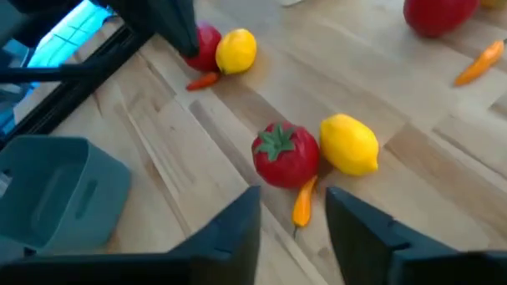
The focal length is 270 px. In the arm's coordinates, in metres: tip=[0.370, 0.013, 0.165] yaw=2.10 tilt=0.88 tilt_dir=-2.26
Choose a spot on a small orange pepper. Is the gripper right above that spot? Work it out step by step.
Small orange pepper: pixel (489, 58)
Where the gripper would land: (355, 245)
Gap right in the picture: about 0.150 m
Gap up in the picture: about 0.165 m
Picture right, in the arm's axes = (cos(yaw), sin(yaw)) = (cos(2.10), sin(2.10)) = (-0.505, 0.863)
Picture up, in the arm's axes = (-sin(yaw), cos(yaw)) = (-0.863, -0.505)
Move = gap right * picture right + gap up * picture up = 0.150 * (-0.505, 0.863) + 0.165 * (-0.863, -0.505) = (-0.218, 0.046) m
Target = tip + move = (0.370, 0.013) + (-0.218, 0.046) = (0.152, 0.059) m
Length of the move = sqrt((-0.218)^2 + 0.046^2) = 0.223 m
Lined up (within 0.02 m)? 0.223 >= 0.02, so no
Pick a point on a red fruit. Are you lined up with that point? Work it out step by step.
Red fruit: pixel (285, 147)
Where the gripper would land: (355, 245)
Gap right in the picture: about -0.043 m
Gap up in the picture: about 0.079 m
Picture right, in the arm's axes = (cos(yaw), sin(yaw)) = (cos(2.10), sin(2.10)) = (-0.505, 0.863)
Picture up, in the arm's axes = (-sin(yaw), cos(yaw)) = (-0.863, -0.505)
Move = gap right * picture right + gap up * picture up = -0.043 * (-0.505, 0.863) + 0.079 * (-0.863, -0.505) = (-0.046, -0.077) m
Target = tip + move = (0.370, 0.013) + (-0.046, -0.077) = (0.324, -0.064) m
Length of the move = sqrt((-0.046)^2 + (-0.077)^2) = 0.090 m
Lined up (within 0.02 m)? 0.090 >= 0.02, so no
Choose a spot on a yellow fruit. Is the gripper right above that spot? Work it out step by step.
Yellow fruit: pixel (347, 139)
Where the gripper would land: (355, 245)
Gap right in the picture: about 0.011 m (measured parallel to the ground, though from here the point appears left of the landing spot)
Gap up in the picture: about 0.088 m
Picture right, in the arm's axes = (cos(yaw), sin(yaw)) = (cos(2.10), sin(2.10)) = (-0.505, 0.863)
Picture up, in the arm's axes = (-sin(yaw), cos(yaw)) = (-0.863, -0.505)
Move = gap right * picture right + gap up * picture up = 0.011 * (-0.505, 0.863) + 0.088 * (-0.863, -0.505) = (-0.081, -0.035) m
Target = tip + move = (0.370, 0.013) + (-0.081, -0.035) = (0.289, -0.022) m
Length of the move = sqrt((-0.081)^2 + (-0.035)^2) = 0.088 m
Lined up (within 0.02 m)? 0.088 >= 0.02, so no
